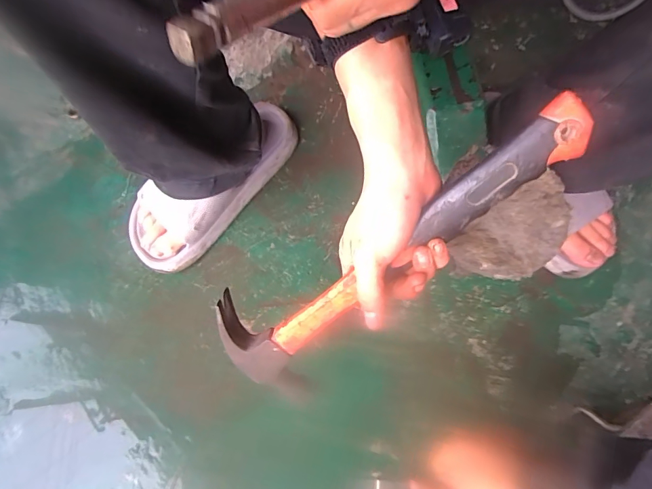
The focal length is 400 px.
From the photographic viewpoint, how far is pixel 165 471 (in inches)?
17.90

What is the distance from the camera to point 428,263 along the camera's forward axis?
28.6cm

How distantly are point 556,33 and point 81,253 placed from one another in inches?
30.07

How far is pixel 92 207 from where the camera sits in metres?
0.560

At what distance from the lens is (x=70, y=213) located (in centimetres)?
56.1

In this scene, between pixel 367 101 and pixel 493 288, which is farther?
pixel 493 288

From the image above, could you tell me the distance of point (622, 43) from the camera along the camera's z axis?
0.322 metres

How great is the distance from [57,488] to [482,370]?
506mm

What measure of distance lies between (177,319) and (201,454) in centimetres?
16.3

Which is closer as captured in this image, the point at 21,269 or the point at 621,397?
the point at 621,397

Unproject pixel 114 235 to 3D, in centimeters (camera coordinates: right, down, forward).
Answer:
(-29.0, -1.3, 54.7)

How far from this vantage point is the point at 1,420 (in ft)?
1.532

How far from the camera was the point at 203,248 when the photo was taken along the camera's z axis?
530 millimetres

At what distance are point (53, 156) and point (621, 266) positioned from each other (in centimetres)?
79.8

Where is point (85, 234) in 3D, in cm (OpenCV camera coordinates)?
(-32.9, -1.4, 54.6)

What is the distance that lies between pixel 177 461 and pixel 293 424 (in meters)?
0.136

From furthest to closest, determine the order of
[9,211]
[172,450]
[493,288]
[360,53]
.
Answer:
[9,211] → [493,288] → [172,450] → [360,53]

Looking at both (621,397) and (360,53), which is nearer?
(360,53)

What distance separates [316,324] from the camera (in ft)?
1.097

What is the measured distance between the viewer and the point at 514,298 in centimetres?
50.4

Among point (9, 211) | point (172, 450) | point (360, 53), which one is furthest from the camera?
point (9, 211)

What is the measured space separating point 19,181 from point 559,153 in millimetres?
682

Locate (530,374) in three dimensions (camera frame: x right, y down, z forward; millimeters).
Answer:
(243, 155, 475)
